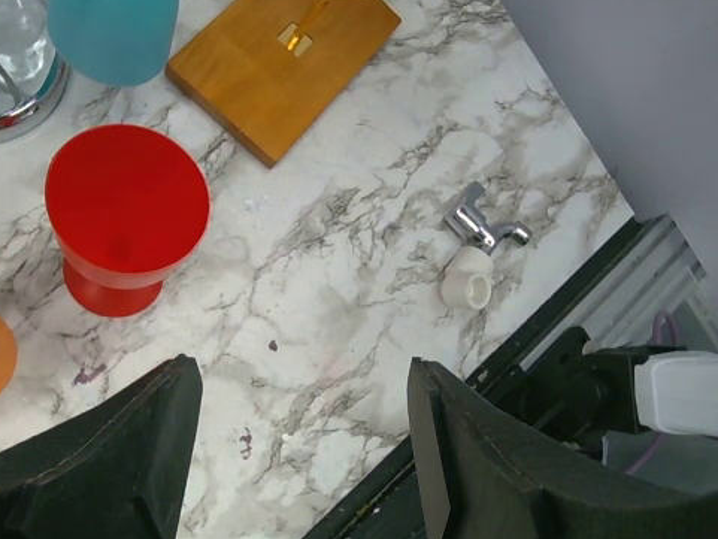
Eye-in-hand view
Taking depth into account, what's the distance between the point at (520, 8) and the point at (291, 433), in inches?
roughly 21.9 inches
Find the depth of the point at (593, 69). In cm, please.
roughly 68.8 centimetres
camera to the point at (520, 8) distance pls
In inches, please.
roughly 28.0 inches
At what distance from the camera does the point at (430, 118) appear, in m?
roughly 0.611 metres
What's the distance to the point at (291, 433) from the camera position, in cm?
roughly 48.2 centimetres
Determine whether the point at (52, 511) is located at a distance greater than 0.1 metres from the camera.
no
